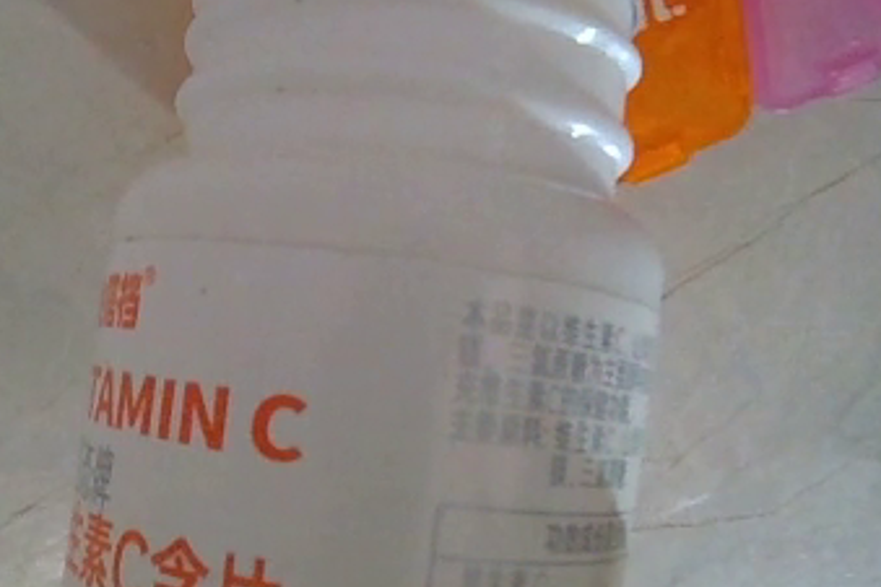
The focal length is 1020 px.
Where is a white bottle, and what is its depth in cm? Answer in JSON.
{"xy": [383, 359], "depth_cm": 6.8}
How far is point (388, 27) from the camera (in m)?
0.07
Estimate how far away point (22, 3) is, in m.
0.11
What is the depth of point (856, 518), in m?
0.18
